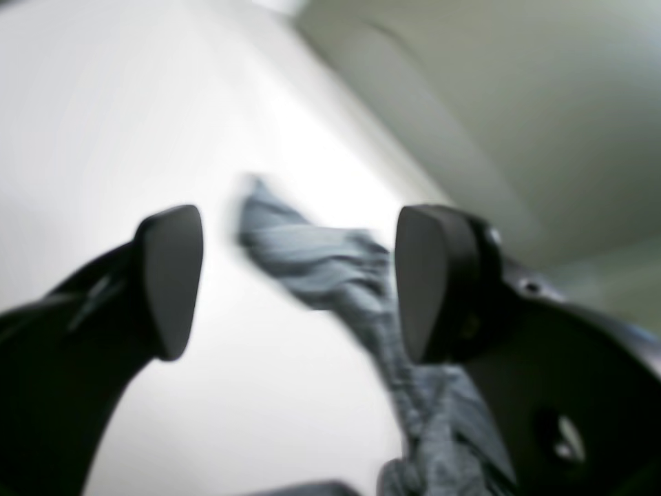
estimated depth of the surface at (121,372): 7.8 centimetres
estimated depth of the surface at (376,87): 61.6 centimetres
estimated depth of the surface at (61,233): 24.9 centimetres
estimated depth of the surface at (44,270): 23.3 centimetres
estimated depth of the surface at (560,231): 75.1 centimetres
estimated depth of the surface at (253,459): 27.9 centimetres
